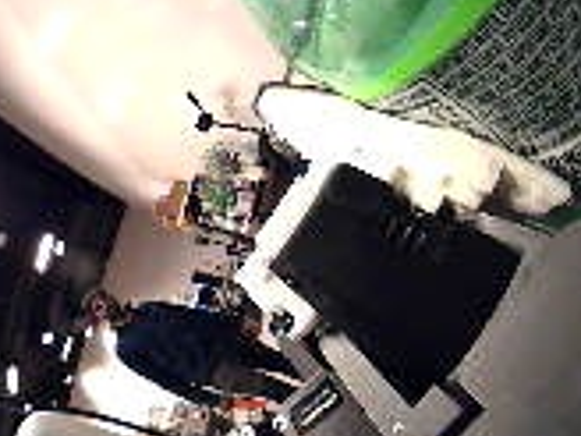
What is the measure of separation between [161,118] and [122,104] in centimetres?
27.4

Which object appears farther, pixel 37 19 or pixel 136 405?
pixel 136 405

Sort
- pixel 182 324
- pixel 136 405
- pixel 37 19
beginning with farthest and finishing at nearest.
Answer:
1. pixel 136 405
2. pixel 182 324
3. pixel 37 19

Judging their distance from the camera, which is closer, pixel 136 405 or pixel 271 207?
pixel 271 207

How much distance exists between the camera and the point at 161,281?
17.778 feet

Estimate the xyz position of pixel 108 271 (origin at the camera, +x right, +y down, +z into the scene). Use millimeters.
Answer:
(-3970, 1345, 5265)

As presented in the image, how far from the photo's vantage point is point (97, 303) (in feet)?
4.467

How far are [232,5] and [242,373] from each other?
167.8cm

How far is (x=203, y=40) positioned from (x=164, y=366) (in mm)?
1697

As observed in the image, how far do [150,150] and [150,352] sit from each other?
1.601 metres

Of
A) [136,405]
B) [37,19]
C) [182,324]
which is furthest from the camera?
[136,405]

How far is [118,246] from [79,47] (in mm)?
5529

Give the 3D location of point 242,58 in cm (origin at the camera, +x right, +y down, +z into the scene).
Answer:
(-16.3, -63.4, 97.6)

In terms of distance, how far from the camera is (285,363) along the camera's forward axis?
1.718 meters

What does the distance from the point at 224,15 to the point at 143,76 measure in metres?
0.632

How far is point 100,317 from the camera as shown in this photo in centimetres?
137.4

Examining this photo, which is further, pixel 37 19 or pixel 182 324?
pixel 182 324

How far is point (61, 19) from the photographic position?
0.718m

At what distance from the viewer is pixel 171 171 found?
8.492 feet

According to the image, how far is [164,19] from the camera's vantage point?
780 millimetres

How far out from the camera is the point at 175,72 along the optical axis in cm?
108.9

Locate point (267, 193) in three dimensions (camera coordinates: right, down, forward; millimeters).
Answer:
(-135, -148, 1679)

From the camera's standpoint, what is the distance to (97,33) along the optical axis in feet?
2.709
